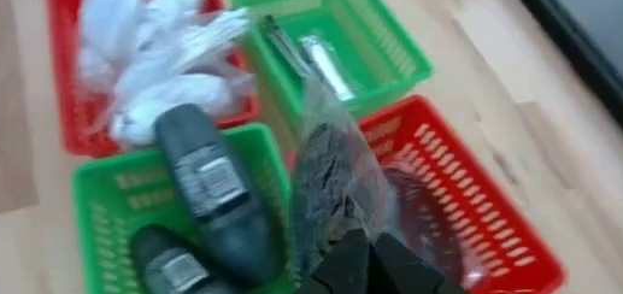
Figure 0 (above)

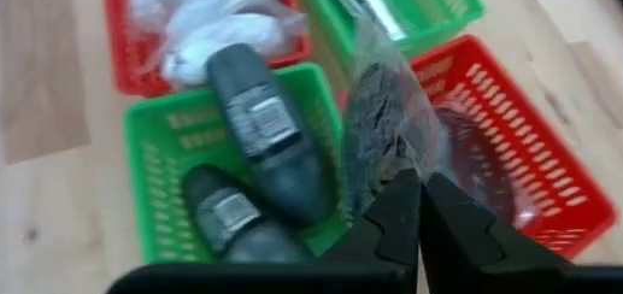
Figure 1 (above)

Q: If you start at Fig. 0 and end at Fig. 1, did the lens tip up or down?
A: down
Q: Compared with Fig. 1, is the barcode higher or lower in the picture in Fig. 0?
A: lower
